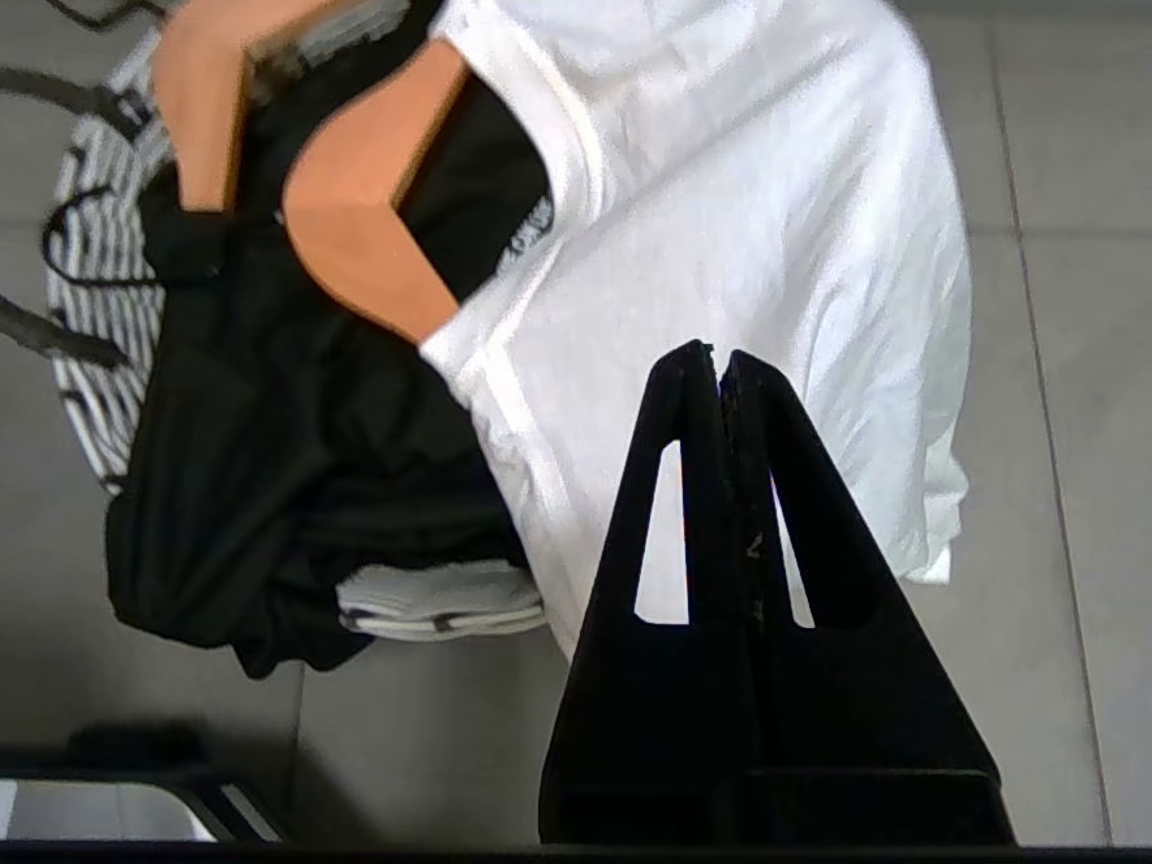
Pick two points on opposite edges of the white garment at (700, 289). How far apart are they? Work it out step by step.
Physical size ~ 18.9 cm
Edges: (482, 289), (968, 289)
Size in pixels = 968 - 482 = 486 px
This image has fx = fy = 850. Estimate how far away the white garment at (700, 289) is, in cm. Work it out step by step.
Depth = focal length * physical size / size in pixels = 850 * 18.9 / 486 = 33.1 cm
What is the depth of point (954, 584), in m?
0.666
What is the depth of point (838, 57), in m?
0.314
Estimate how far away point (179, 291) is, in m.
0.351
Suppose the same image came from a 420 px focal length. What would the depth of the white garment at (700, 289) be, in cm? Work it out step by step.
Depth = focal length * physical size / size in pixels = 420 * 18.9 / 486 = 16.3 cm
